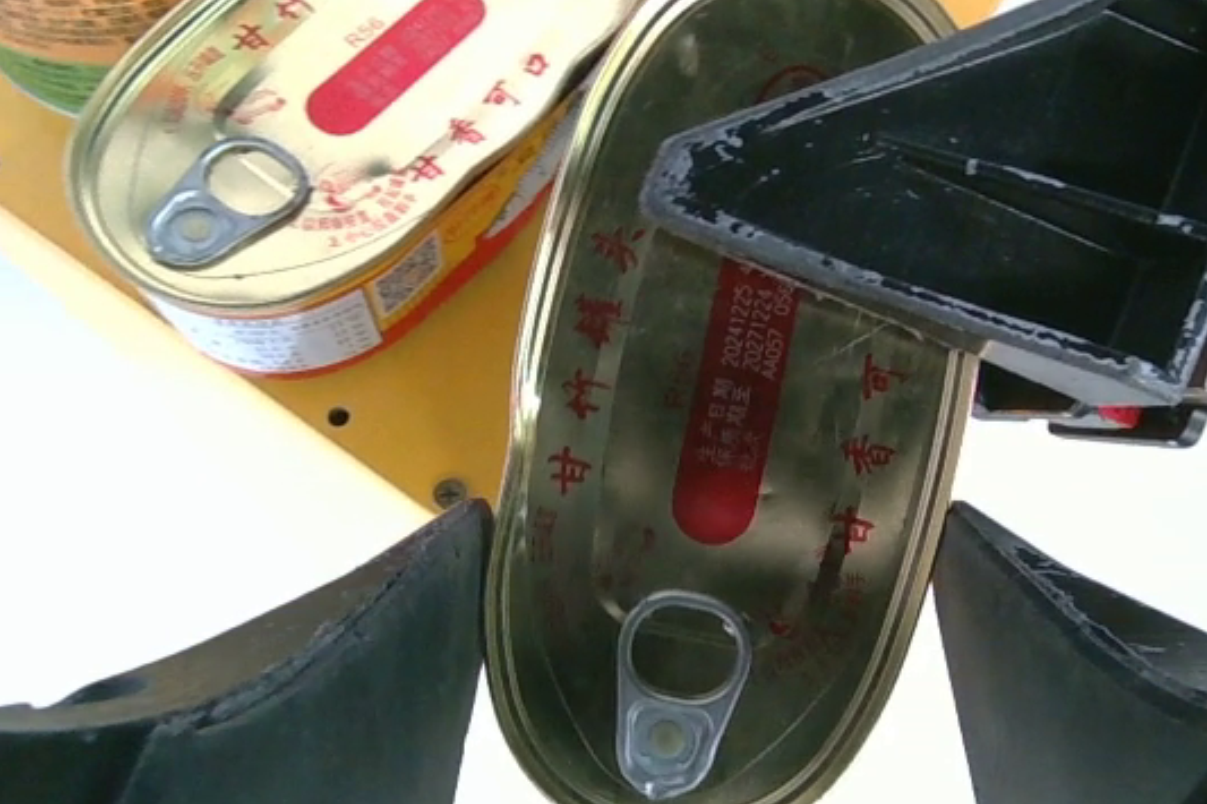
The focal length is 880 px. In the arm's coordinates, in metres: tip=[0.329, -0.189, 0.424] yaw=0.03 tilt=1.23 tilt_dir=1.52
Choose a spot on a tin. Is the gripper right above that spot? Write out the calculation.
Tin: pixel (734, 442)
Going straight down, the gripper lands at: (711, 521)
Gap right in the picture ≈ 0.001 m
Gap up in the picture ≈ 0.010 m
Picture right, in the arm's axes = (cos(yaw), sin(yaw)) = (cos(0.03), sin(0.03)) = (1.000, 0.030)
Picture up, in the arm's axes = (-sin(yaw), cos(yaw)) = (-0.030, 1.000)
Move = gap right × picture right + gap up × picture up = 0.001 × (1.000, 0.030) + 0.010 × (-0.030, 1.000) = (0.001, 0.010) m
Goal = tip + move = (0.329, -0.189) + (0.001, 0.010) = (0.330, -0.179) m
Distance to move = √(0.001² + 0.010²) = 0.010 m
Lined up (within 0.02 m)? 0.010 < 0.02, so yes
